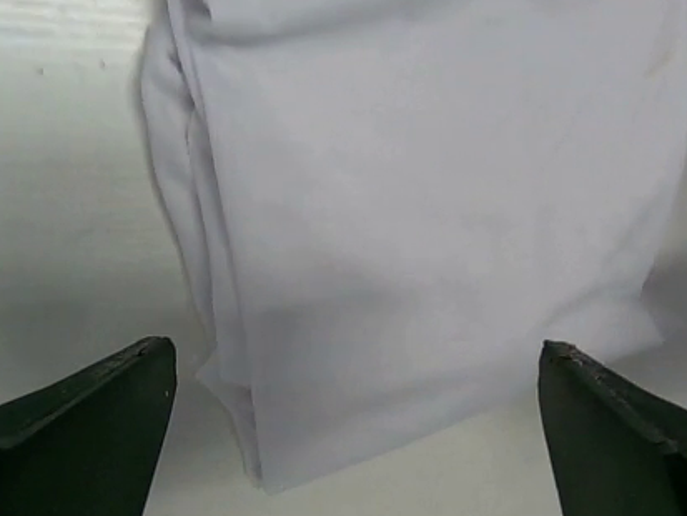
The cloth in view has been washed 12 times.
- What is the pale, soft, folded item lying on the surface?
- a piece of fabric
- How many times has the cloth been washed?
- The cloth has been washed 12 times.
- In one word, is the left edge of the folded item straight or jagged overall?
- Straight
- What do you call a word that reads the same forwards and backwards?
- A word that reads the same both ways is called a palindrome.
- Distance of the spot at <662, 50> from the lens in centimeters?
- approximately 30.9 cm
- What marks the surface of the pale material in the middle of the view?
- soft creases and wrinkles
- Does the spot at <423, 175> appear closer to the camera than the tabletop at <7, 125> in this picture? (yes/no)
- no
